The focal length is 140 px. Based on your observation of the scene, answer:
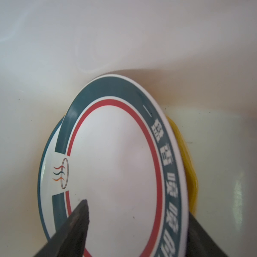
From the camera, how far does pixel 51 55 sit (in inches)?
5.21

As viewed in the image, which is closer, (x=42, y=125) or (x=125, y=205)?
(x=125, y=205)

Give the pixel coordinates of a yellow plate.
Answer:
[187,169]

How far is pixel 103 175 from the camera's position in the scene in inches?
5.54

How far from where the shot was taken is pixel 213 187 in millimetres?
153

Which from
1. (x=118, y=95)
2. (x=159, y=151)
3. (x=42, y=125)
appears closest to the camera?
(x=159, y=151)

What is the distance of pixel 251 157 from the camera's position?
0.475 feet

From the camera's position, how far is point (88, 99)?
0.14 metres

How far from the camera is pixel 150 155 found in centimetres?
9.9

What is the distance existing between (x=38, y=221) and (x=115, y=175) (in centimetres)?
15.1

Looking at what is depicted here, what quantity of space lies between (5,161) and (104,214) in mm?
138

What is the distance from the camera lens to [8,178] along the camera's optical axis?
0.18 m

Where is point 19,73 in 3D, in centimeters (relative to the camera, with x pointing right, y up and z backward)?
(-11.6, 5.5, -15.3)

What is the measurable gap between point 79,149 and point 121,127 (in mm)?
67

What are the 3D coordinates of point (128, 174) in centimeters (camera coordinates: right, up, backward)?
(0.0, -3.6, -12.3)

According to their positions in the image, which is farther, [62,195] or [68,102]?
[68,102]

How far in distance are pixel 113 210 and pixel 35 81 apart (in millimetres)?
156

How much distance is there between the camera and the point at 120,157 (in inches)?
5.15
